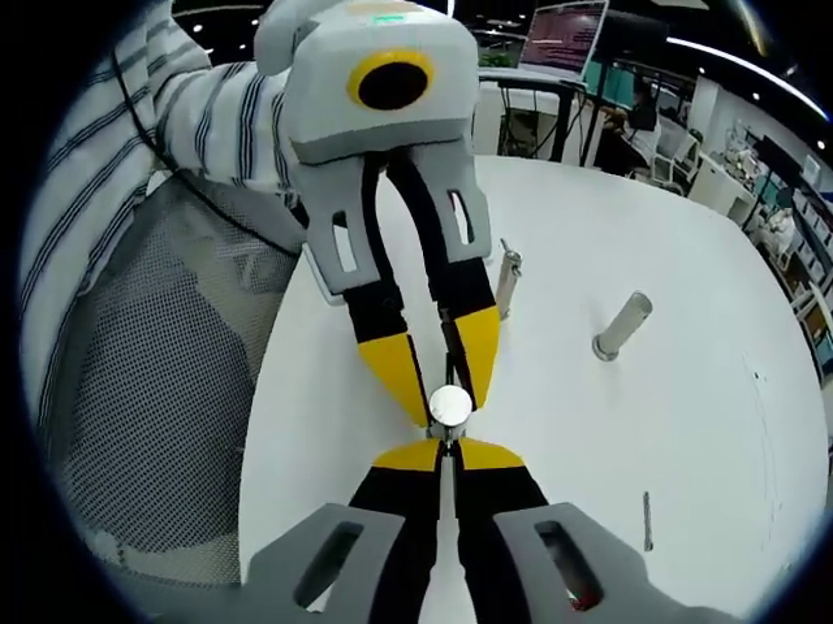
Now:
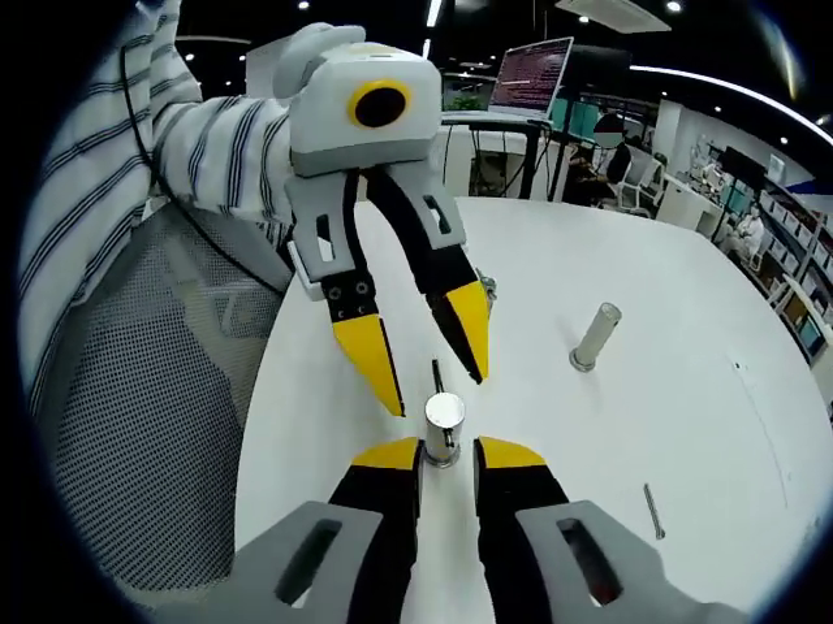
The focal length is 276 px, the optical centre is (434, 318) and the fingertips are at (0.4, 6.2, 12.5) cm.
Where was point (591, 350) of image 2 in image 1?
[616, 339]
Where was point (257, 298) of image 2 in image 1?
[272, 259]
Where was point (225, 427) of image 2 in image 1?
[240, 388]
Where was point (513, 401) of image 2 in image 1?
[530, 386]
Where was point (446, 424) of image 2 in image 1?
[448, 421]
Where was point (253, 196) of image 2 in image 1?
[267, 168]
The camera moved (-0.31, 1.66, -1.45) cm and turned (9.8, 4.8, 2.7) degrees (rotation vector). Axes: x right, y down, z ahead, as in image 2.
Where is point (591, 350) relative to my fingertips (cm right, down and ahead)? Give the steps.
Match in image 1: (616, 339)
Lens distortion: too large to triangulate
Estimated depth ≈ 20.4 cm
Right of the camera ≈ 13.2 cm
Down from the camera ≈ 2.7 cm
Offset = (right, down, depth) - fingertips = (13.2, 2.7, 20.4) - (0.4, 6.2, 12.5) = (12.8, -3.5, 7.9) cm
If I closed now, would that point be between the fingertips? no
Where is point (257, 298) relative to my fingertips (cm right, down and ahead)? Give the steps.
Match in image 1: (272, 259)
Lens distortion: too large to triangulate
Estimated depth ≈ 26.2 cm
Right of the camera ≈ -19.8 cm
Down from the camera ≈ -2.3 cm
Offset = (right, down, depth) - fingertips = (-19.8, -2.3, 26.2) - (0.4, 6.2, 12.5) = (-20.2, -8.5, 13.7) cm
If I closed now, would that point be between the fingertips? no
